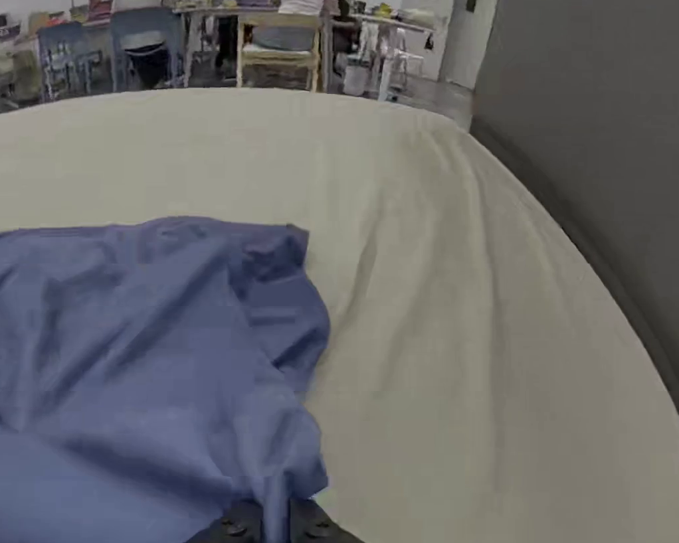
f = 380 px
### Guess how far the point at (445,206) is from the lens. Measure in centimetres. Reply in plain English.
Depth: 54.0 centimetres.

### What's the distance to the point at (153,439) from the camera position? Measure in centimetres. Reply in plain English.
Maybe 14.0 centimetres.

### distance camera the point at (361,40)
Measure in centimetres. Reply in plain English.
About 353.7 centimetres.

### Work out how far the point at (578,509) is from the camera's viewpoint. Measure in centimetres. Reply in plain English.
Around 22.3 centimetres.

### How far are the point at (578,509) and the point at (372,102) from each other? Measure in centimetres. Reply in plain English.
I'd say 103.2 centimetres.

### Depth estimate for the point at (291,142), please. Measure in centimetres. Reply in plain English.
64.8 centimetres from the camera.

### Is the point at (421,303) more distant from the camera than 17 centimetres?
Yes

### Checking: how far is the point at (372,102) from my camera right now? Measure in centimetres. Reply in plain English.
The camera is 101.9 centimetres from the point at (372,102).

